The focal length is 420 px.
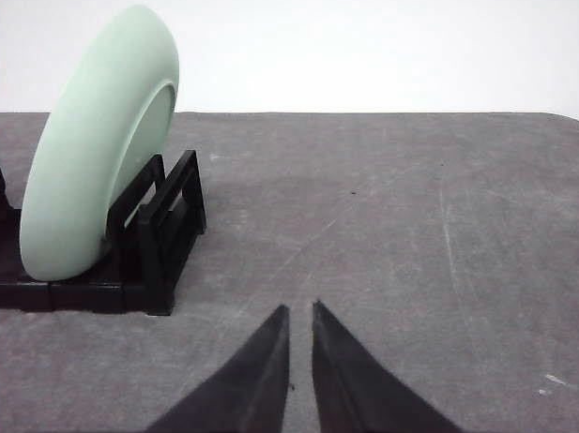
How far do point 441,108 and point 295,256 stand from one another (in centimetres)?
46.0

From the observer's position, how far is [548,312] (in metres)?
0.298

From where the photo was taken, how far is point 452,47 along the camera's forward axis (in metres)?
0.643

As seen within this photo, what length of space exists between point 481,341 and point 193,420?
0.836 ft

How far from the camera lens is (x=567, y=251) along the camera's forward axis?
0.360m

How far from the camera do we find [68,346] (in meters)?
0.280

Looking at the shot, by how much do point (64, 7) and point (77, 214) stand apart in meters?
0.554

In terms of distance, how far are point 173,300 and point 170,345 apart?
4.0 cm

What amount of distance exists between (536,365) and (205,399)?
0.255 metres

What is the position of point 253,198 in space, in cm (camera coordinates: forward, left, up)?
(45.2, 3.8, 2.0)

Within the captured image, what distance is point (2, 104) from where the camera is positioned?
71.8 centimetres

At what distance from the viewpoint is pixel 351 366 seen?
0.087m

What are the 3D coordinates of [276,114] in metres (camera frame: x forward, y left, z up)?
(0.697, 0.021, 0.167)

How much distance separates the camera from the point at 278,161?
533mm

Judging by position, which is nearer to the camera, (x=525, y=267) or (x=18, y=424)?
(x=18, y=424)

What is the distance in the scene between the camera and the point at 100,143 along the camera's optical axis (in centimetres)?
22.8

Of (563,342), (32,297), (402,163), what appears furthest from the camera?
(402,163)

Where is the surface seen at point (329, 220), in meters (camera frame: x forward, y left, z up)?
(0.410, -0.039, -0.004)

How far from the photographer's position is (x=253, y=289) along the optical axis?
1.069ft

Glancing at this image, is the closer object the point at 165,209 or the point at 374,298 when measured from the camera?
the point at 165,209

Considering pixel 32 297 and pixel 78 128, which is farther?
pixel 32 297

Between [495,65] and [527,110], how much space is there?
98 millimetres

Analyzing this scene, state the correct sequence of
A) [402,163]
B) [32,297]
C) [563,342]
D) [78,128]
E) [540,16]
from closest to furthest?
1. [78,128]
2. [563,342]
3. [32,297]
4. [402,163]
5. [540,16]
